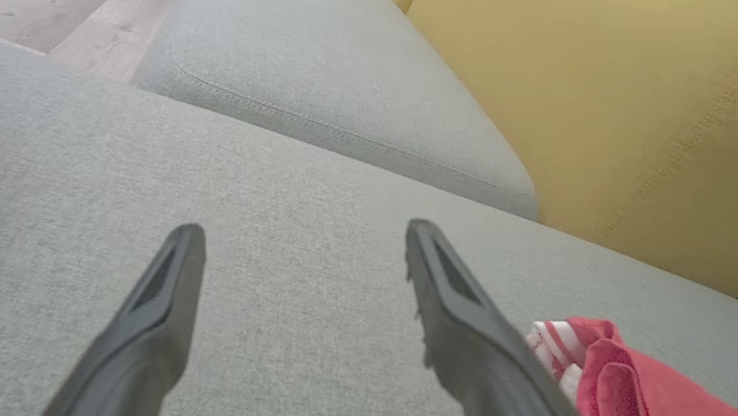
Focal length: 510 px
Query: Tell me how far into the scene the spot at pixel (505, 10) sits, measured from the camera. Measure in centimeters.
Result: Close to 107.9 centimeters.
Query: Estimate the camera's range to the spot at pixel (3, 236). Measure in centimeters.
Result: 20.9 centimeters from the camera.
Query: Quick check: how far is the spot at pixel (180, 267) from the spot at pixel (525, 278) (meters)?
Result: Roughly 0.343 meters in a straight line.
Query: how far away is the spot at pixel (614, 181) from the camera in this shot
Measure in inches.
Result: Roughly 28.2 inches from the viewpoint.
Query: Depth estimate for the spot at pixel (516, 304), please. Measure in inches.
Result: It's about 14.0 inches away.
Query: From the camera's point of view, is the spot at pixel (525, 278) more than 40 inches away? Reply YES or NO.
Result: NO
